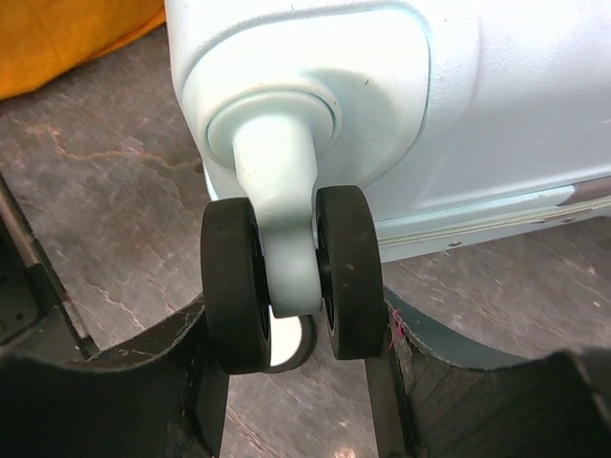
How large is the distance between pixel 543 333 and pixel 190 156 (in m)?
0.355

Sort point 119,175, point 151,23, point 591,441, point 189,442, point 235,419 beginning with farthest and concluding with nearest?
1. point 151,23
2. point 119,175
3. point 235,419
4. point 189,442
5. point 591,441

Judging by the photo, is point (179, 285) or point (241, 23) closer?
point (241, 23)

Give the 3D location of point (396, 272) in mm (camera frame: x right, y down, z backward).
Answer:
(81, 37, -325)

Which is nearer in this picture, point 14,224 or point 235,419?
point 235,419

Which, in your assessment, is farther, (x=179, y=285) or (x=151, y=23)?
(x=151, y=23)

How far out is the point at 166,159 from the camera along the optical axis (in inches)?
14.54

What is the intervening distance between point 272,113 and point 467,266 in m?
0.278

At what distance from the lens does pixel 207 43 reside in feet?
0.318

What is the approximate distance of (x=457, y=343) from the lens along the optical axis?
0.260 feet

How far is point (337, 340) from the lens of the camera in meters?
0.099

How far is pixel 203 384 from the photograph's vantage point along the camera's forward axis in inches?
3.56

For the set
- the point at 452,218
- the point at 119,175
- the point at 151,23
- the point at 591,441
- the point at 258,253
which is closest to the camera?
the point at 591,441

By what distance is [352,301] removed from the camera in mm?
94

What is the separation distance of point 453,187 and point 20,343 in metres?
0.348

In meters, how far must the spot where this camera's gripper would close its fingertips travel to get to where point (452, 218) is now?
0.081

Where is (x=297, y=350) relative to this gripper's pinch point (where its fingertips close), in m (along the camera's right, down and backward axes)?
(-0.003, 0.075, -0.146)

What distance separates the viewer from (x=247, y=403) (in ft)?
0.951

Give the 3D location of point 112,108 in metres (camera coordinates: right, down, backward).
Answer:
(-0.203, -0.129, -0.393)

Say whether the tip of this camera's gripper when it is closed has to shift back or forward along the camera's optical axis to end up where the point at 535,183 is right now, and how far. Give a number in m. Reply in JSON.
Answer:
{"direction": "forward", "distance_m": 0.026}

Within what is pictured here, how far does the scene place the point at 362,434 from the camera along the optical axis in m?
0.281

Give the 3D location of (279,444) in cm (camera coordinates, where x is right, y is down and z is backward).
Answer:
(-1.8, 16.2, -28.0)

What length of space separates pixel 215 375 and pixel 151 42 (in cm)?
43.8

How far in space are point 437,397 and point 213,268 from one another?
0.061 metres

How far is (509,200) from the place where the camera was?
176mm

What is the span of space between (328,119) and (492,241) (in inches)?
11.12

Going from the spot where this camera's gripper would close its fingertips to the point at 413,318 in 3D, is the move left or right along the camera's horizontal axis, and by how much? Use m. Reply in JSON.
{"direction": "right", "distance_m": 0.031}
